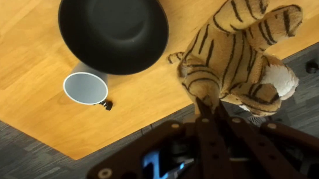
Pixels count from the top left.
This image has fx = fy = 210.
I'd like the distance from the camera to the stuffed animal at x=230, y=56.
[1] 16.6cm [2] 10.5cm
1
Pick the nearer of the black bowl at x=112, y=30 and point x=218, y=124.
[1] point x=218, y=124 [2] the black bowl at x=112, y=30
1
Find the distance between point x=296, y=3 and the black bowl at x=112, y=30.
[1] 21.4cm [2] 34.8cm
2
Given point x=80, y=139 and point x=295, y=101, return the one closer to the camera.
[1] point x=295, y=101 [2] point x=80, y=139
2
